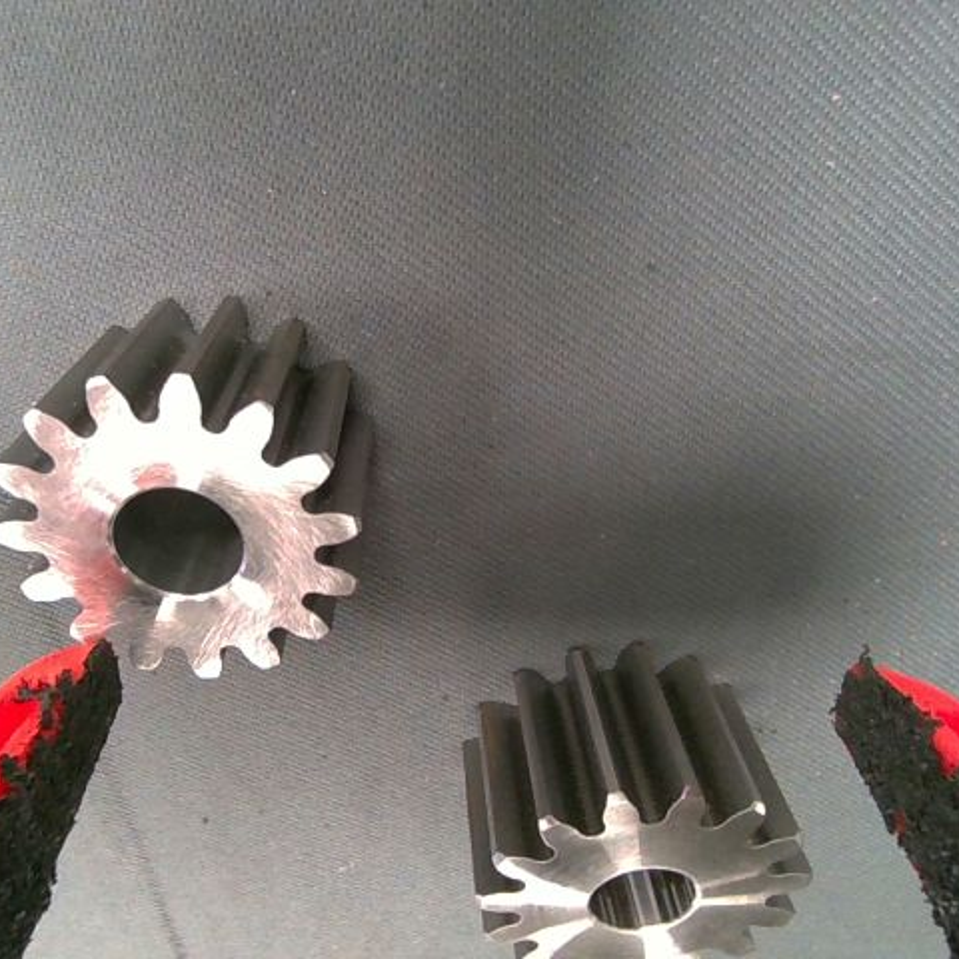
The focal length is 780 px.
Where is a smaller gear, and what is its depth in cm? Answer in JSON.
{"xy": [638, 832], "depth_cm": 10.0}
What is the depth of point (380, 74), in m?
0.08
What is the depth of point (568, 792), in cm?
10.5
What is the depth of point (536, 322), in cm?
9.9
